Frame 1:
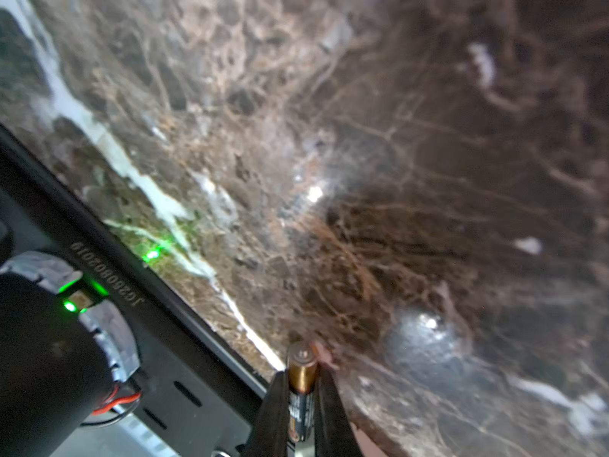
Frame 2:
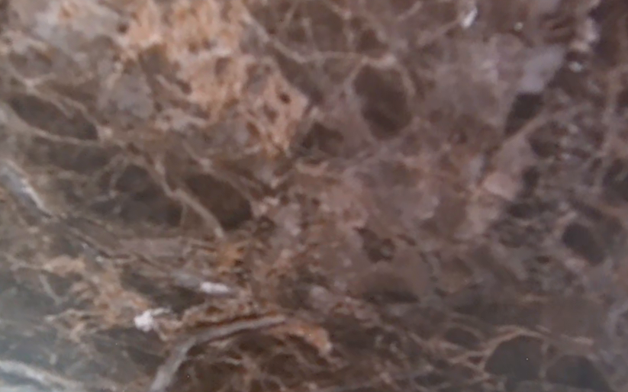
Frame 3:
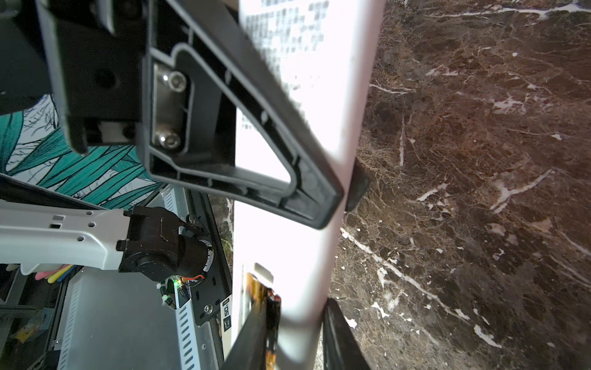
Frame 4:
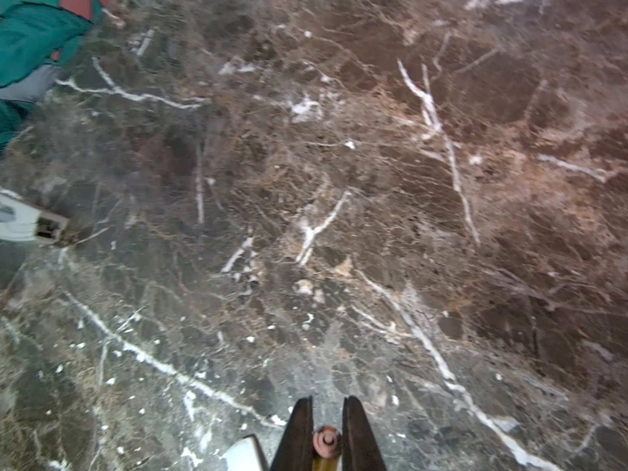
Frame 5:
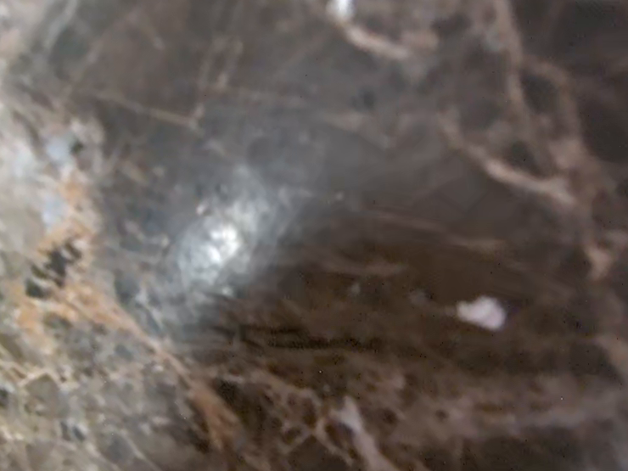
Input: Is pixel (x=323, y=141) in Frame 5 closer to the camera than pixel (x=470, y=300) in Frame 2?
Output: Yes
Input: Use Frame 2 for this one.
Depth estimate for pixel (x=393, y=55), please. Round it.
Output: 9 cm
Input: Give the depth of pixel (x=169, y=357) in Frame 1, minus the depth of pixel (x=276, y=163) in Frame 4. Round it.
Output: -18 cm
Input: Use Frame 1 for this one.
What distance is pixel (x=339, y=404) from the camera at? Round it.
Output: 7 cm
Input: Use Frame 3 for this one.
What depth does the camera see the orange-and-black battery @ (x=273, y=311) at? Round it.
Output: 9 cm
